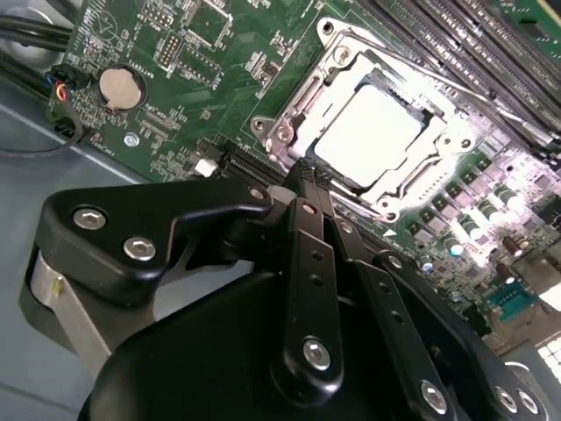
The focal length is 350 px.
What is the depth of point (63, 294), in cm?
7.1
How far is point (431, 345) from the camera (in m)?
0.095
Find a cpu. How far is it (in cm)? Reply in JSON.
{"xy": [376, 132], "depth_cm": 17.3}
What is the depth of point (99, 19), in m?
0.158
